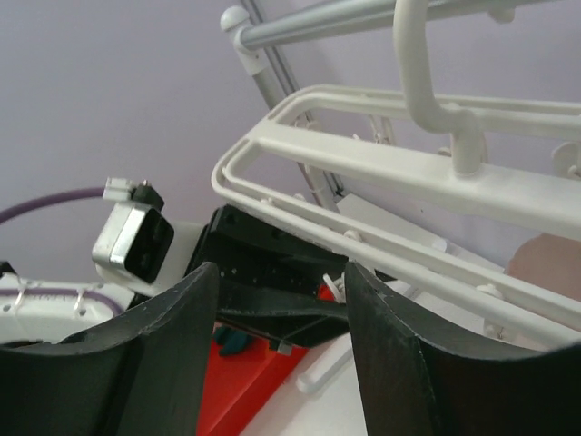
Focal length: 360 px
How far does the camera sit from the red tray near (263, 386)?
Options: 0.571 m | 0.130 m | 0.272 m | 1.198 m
0.571 m
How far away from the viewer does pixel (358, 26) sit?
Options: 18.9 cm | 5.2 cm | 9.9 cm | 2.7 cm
18.9 cm
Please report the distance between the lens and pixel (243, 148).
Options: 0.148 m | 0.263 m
0.263 m
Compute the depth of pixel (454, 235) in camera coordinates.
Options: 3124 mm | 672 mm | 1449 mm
672 mm
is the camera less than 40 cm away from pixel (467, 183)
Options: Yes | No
Yes
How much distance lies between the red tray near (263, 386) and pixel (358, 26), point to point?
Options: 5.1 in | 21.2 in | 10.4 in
21.2 in
